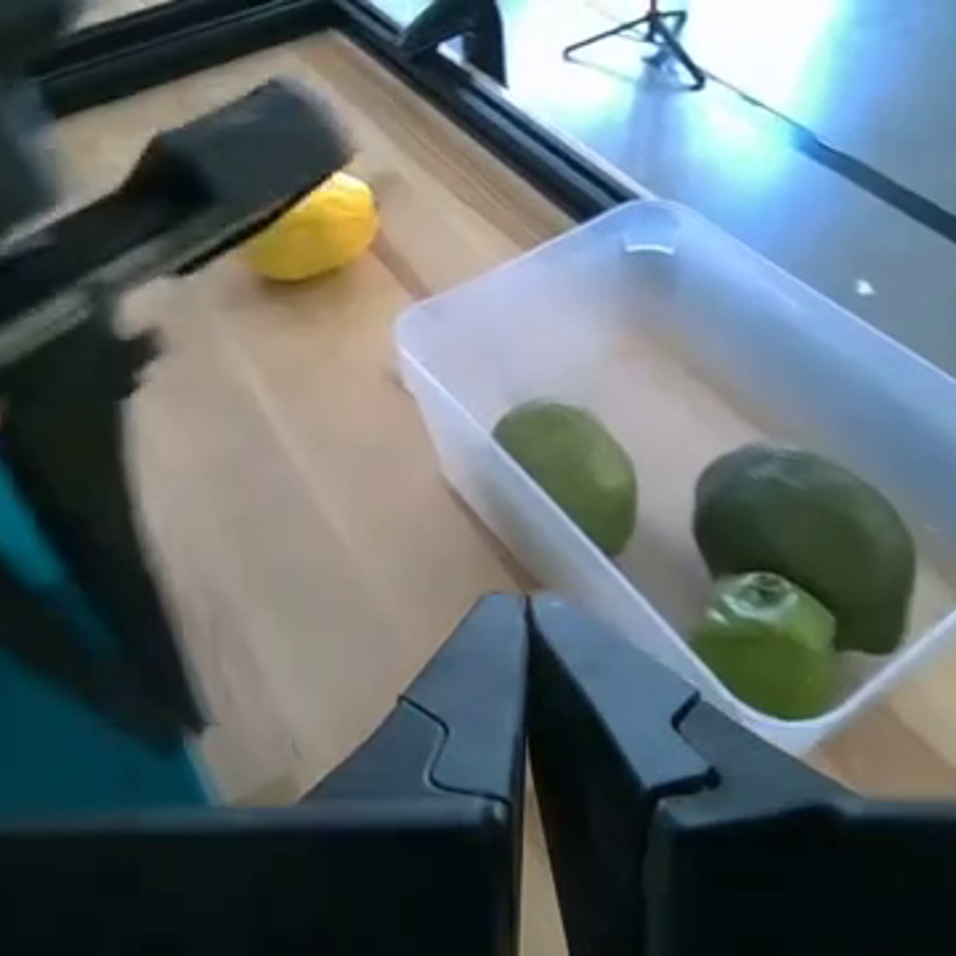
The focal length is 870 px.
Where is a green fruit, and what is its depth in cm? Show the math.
Location: (553, 436)
Opposite edges: (524, 405), (633, 521)
Apparent span = sqrt((633 - 524)^2 + (521 - 405)^2) = 159 px
True span: about 5.3 cm
Distance = focal length * true span / apparent span = 870 * 5.3 / 159 = 29.0 cm
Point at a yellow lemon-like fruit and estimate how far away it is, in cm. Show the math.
Location: (317, 237)
Opposite edges: (264, 276), (371, 196)
Apparent span = sqrt((371 - 264)^2 + (276 - 196)^2) = 134 px
True span: about 6.2 cm
Distance = focal length * true span / apparent span = 870 * 6.2 / 134 = 40.3 cm
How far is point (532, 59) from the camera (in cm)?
236.7
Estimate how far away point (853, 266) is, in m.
1.701
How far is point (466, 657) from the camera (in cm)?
8.3
